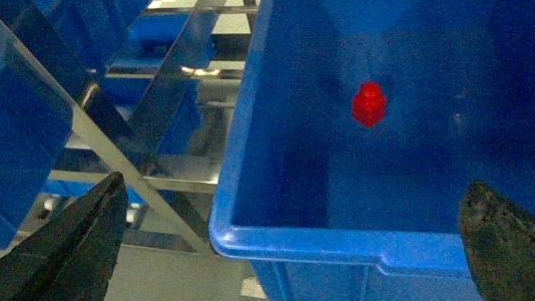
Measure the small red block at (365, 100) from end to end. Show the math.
Real span ≈ 5.1 cm
Endpoints: (354, 94), (385, 113)
Apparent span = √((385 − 354)² + (113 − 94)²) = 36 px
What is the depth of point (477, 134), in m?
0.508
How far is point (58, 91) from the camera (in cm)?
39.3
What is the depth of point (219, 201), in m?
0.295
